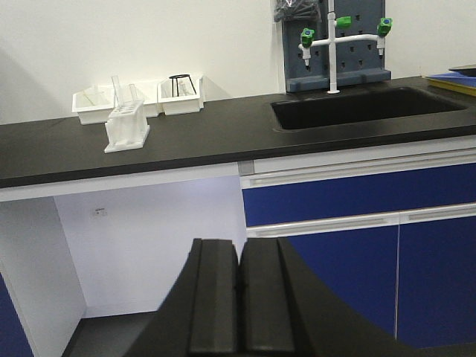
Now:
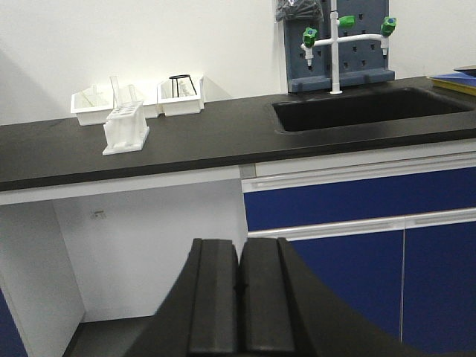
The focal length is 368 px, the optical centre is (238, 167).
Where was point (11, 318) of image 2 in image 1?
[14, 313]
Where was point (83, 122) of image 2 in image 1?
[84, 121]
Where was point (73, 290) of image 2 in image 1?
[74, 286]
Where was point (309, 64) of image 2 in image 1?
[307, 64]
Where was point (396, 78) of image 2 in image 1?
[392, 78]
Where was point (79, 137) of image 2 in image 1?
[80, 135]
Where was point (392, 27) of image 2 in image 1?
[388, 27]
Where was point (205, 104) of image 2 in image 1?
[205, 103]
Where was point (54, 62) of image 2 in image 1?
[56, 62]
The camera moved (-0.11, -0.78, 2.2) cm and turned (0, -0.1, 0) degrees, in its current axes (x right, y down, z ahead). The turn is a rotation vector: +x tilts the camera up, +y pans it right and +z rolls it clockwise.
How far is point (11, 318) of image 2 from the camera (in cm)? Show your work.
In image 1: (14, 313)
Lens distortion: small
Without the rotation = (14, 313) rotated by (0, 0.1, 0) degrees = (15, 313)
Disparity in y = 313 - 318 = -5 px, too small to triangulate
Depth ~ 104.3 cm
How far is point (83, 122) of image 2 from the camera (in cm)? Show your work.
In image 1: (84, 121)
Lens distortion: small
Without the rotation = (84, 121) rotated by (0, 0.1, 0) degrees = (85, 121)
Disparity in x = 85 - 83 = 2 px, too small to triangulate
Depth ~ 138.0 cm
